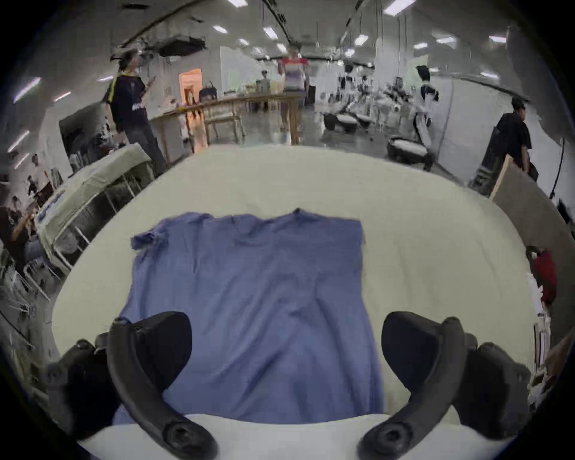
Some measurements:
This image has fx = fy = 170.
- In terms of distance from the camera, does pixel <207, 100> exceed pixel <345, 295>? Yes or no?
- yes
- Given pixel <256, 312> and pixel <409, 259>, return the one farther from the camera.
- pixel <409, 259>
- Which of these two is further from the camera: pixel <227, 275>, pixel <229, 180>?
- pixel <229, 180>
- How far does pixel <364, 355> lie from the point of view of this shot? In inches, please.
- 7.0 inches
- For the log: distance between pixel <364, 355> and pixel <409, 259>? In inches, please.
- 8.5 inches
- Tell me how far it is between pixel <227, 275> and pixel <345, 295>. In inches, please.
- 7.9 inches
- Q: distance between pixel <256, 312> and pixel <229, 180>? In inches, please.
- 17.2 inches
